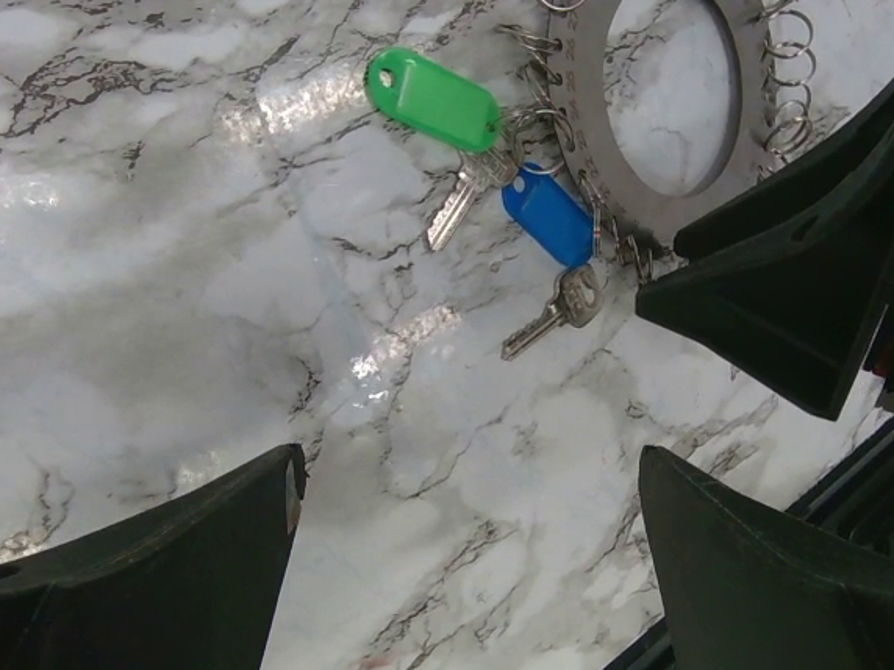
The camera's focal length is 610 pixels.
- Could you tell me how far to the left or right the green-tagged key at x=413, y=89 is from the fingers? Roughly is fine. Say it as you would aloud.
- Left: twenty millimetres.
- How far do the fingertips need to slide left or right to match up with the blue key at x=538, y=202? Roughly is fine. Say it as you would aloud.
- Right: twenty-three millimetres.
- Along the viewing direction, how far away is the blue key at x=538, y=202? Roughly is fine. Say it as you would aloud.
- Two hundred thirty-one millimetres.
